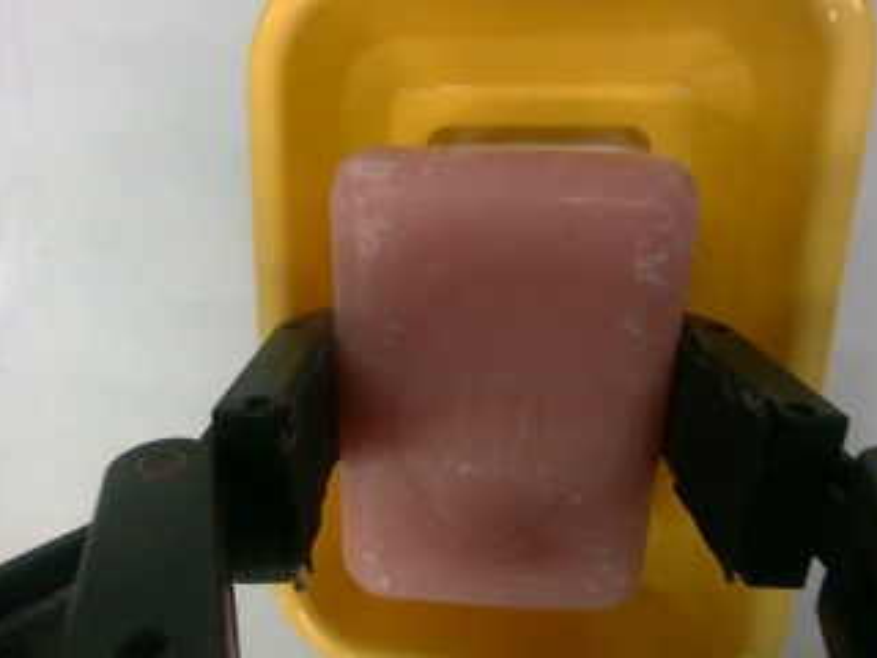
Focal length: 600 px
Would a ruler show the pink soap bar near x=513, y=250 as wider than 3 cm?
yes
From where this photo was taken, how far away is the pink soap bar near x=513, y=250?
7.4 cm
